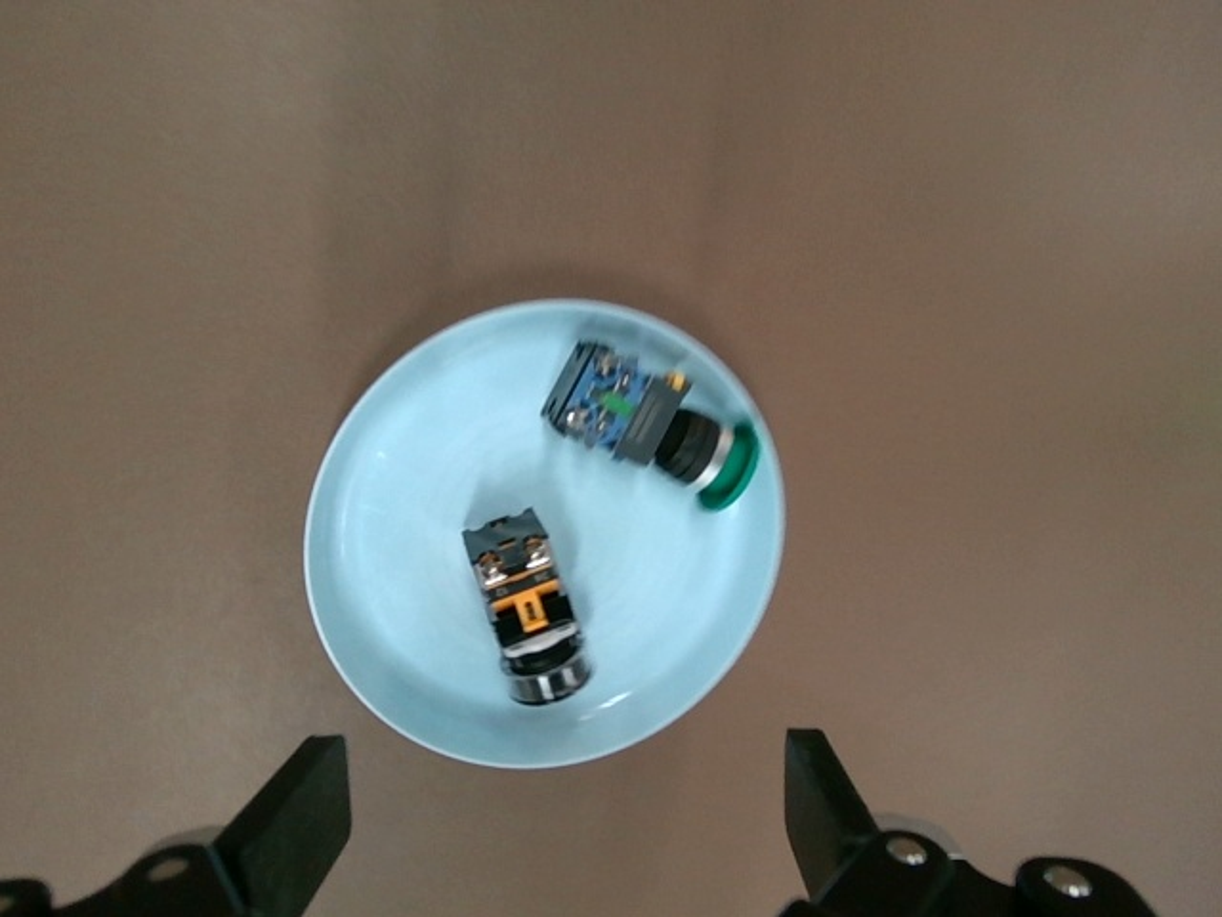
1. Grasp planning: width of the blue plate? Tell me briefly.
My estimate is 18.6 cm.
